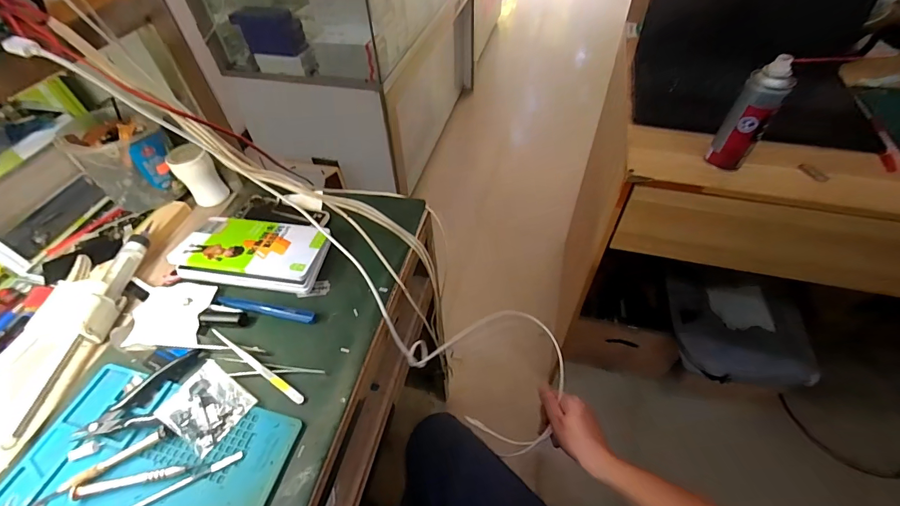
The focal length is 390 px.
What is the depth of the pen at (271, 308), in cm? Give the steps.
Edge pixels: (214, 301), (317, 318)
Actual size parallel to the image plane ≈ 12.5 cm
Size in pixels = √((317 - 214)² + (318 - 301)²) = 104 px
Depth = focal length × actual size / size in pixels = 390 × 12.5 / 104 = 46.9 cm
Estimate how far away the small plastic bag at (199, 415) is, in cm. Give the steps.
Edge pixels: (234, 379), (178, 436)
Actual size parallel to the image plane ≈ 8.1 cm
Size in pixels = √((234 - 178)² + (436 - 379)²) = 80 px
Depth = focal length × actual size / size in pixels = 390 × 8.1 / 80 = 39.5 cm
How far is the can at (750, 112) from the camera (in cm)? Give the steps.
Edge pixels: (789, 55), (715, 167)
Actual size parallel to the image plane ≈ 18.9 cm
Size in pixels = √((789 - 715)² + (167 - 55)²) = 134 px
Depth = focal length × actual size / size in pixels = 390 × 18.9 / 134 = 55.0 cm
